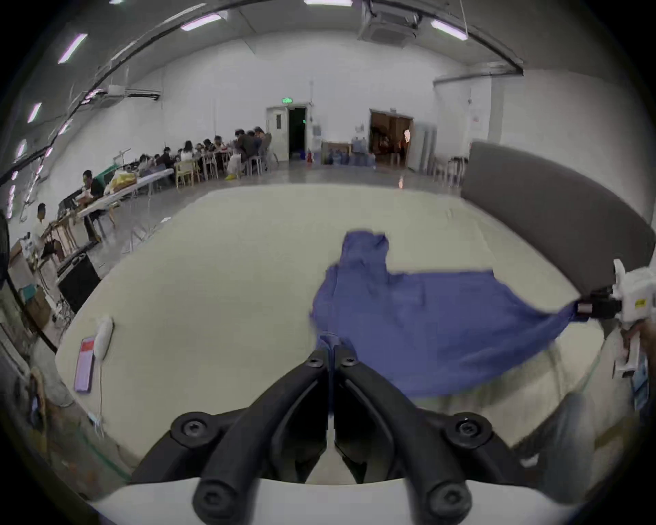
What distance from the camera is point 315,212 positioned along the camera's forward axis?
0.81 meters

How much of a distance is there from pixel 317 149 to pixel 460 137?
5.74m

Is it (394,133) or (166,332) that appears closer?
(166,332)

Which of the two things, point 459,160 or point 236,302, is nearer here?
point 236,302

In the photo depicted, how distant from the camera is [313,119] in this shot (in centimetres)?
530.6

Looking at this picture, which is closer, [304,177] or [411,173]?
[304,177]

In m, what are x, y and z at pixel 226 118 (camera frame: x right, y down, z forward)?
(-3.524, -5.000, 4.901)

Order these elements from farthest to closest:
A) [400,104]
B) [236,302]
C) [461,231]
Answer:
[400,104], [461,231], [236,302]

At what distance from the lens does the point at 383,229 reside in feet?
2.29

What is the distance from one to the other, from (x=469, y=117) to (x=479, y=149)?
25.294ft

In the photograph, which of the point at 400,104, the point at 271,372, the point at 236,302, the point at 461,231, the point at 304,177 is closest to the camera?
the point at 271,372

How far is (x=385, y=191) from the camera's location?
3.870 feet

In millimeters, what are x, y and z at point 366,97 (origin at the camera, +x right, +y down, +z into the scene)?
(1270, -5572, 4907)

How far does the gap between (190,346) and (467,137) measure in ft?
30.29

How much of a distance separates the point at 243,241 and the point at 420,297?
548mm

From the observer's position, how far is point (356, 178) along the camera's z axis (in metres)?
4.15

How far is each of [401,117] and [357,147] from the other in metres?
2.25

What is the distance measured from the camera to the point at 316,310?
0.36 metres

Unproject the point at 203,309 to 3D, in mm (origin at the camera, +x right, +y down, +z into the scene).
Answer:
(-275, 102, 364)

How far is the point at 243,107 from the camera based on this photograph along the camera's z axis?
478.2 cm

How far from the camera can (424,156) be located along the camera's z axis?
17.272ft

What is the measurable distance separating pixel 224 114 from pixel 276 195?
689.4 cm

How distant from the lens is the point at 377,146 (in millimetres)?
6315
